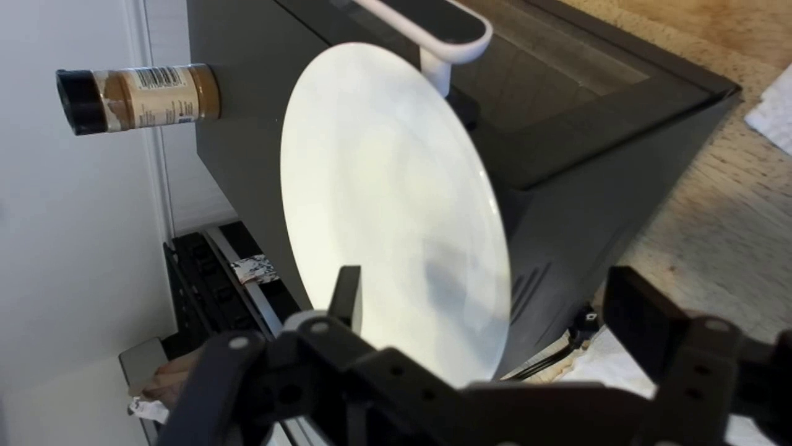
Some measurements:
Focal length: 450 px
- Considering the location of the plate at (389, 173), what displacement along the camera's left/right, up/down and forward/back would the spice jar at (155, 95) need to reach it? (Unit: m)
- 0.173 metres to the right, 0.073 metres down and 0.143 metres back
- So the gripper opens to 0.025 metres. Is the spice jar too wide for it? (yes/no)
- yes
